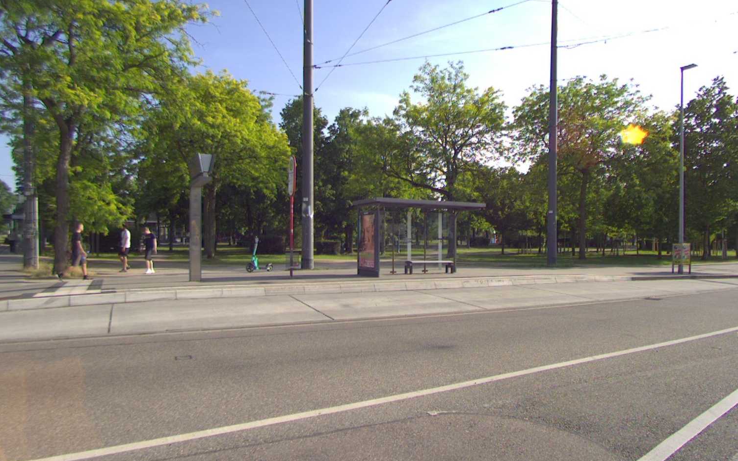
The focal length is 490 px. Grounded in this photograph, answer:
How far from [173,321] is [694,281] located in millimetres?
17697

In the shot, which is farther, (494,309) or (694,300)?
(694,300)

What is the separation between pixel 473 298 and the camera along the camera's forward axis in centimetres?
1189

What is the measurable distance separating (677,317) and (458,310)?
4.28 metres

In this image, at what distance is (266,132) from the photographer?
28.9 m

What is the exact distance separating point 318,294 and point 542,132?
24808 millimetres

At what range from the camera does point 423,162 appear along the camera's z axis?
97.5 feet

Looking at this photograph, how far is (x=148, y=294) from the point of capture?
34.4 ft

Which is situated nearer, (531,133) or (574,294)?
(574,294)

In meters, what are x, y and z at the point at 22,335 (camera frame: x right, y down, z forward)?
(-5.13, 1.50, 7.22)

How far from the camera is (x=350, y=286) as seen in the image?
12.7 meters

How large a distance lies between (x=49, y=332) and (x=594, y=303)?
11156 mm

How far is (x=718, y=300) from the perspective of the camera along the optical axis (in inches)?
493

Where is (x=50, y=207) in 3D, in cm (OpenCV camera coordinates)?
(-1110, -78, 1703)

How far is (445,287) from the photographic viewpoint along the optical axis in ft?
45.4

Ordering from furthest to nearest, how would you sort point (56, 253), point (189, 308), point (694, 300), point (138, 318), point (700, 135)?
1. point (700, 135)
2. point (56, 253)
3. point (694, 300)
4. point (189, 308)
5. point (138, 318)

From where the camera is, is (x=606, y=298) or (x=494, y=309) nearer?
(x=494, y=309)

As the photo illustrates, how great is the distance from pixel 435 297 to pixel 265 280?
15.4 feet

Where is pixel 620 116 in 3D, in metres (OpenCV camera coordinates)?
(14.67, -6.36, 28.40)

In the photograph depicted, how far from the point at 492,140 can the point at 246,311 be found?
23.2 meters

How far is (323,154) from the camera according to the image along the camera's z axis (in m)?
49.0

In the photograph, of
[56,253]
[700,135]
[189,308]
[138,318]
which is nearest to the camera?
[138,318]

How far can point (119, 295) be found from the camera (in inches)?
403
